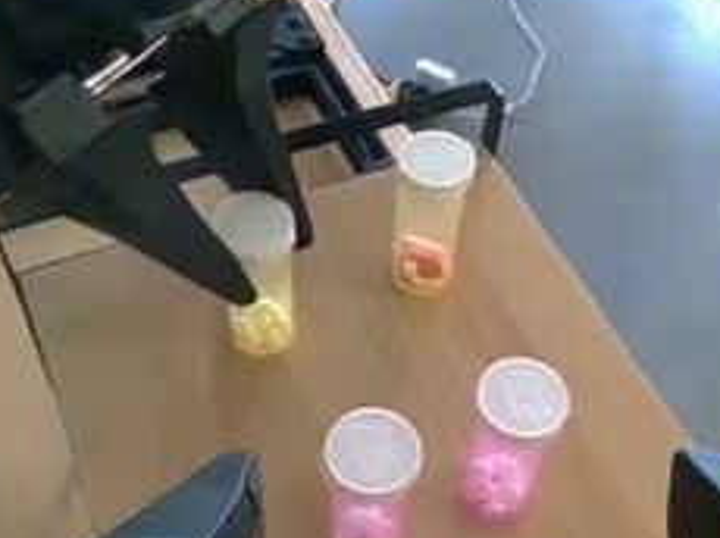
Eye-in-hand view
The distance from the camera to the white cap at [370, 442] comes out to 27 centimetres.
